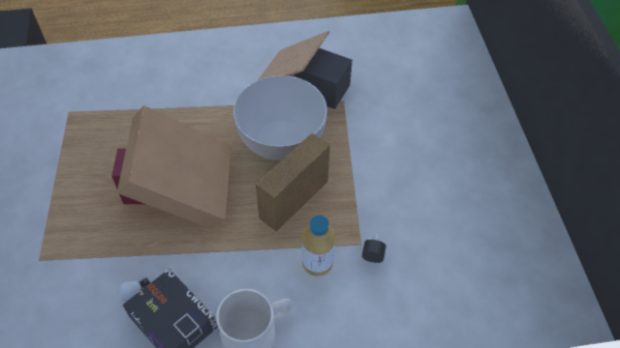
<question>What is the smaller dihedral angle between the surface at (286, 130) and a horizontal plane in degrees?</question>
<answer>0</answer>
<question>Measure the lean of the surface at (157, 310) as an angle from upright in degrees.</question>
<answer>90</answer>
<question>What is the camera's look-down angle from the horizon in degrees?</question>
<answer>55</answer>
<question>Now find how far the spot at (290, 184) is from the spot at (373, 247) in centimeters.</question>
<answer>17.4</answer>
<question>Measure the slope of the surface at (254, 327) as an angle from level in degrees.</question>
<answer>0</answer>
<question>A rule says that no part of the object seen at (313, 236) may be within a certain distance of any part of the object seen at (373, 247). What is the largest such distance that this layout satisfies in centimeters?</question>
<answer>4.8</answer>
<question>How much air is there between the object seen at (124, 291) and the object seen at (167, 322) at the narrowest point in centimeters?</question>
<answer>1.2</answer>
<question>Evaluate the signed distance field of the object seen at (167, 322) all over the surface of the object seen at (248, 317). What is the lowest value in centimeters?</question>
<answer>0.9</answer>
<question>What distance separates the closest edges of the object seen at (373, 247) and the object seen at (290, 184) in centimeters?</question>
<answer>13.0</answer>
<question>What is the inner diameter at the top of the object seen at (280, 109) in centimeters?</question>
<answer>16.5</answer>
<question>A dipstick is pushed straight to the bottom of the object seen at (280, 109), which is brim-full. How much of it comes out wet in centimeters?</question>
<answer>8.7</answer>
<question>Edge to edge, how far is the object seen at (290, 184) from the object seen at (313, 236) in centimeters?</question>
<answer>6.5</answer>
